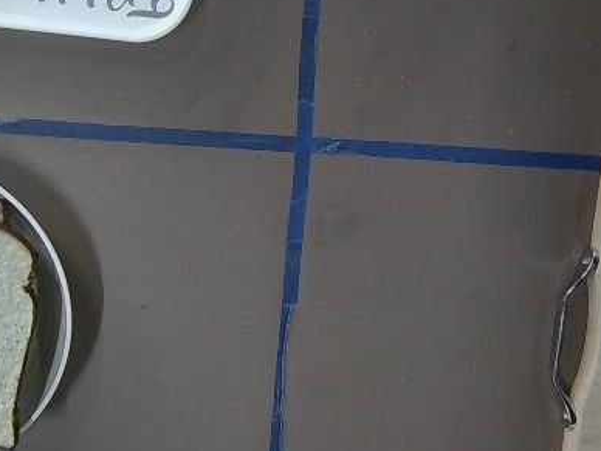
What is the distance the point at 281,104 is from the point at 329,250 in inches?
3.80

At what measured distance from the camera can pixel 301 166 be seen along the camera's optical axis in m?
0.448

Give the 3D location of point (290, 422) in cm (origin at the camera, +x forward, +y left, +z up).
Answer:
(47.4, 0.7, -13.0)

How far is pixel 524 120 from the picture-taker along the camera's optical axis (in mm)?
454

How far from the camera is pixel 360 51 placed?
44.0 centimetres

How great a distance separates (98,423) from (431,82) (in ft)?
1.003

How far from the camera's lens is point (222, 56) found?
0.433 m

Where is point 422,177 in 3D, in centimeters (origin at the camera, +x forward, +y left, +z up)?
(45.5, -7.6, 3.0)

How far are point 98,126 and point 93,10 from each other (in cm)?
6.9

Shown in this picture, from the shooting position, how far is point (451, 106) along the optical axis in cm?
44.9

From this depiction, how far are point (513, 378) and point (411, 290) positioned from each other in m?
0.092

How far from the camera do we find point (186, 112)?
437 mm

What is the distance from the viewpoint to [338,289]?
46.2cm

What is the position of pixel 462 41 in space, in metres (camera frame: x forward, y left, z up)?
(0.444, -0.099, 0.113)

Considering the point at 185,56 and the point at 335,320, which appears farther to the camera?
the point at 335,320

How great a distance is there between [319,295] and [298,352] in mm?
41

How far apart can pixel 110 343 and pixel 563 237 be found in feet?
0.978

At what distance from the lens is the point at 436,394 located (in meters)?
0.478

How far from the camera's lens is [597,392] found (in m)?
0.469

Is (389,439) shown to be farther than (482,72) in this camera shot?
Yes
